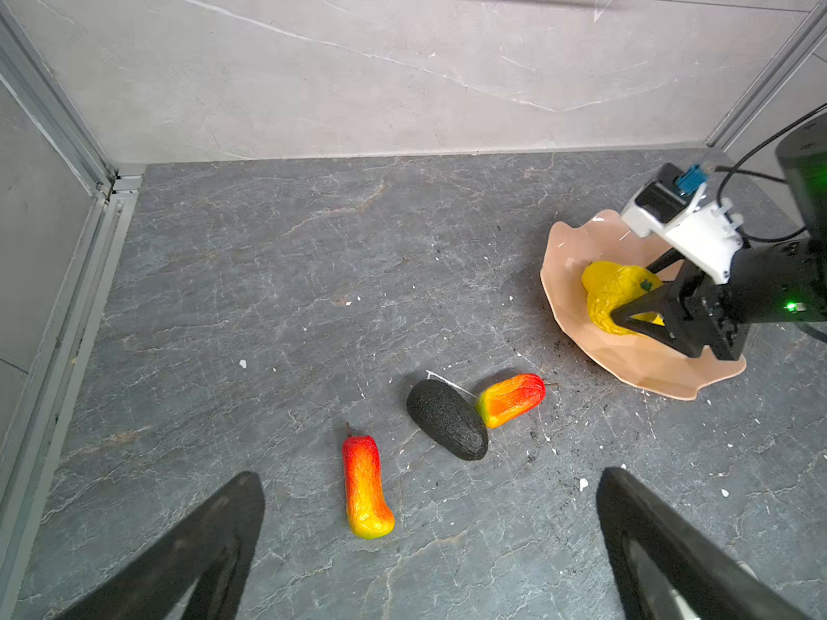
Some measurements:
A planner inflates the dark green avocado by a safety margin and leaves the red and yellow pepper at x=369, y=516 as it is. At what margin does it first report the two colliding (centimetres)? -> 4.2
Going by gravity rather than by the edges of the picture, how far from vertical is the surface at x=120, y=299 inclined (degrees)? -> 90
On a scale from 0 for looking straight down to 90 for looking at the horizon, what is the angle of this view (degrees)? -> 33
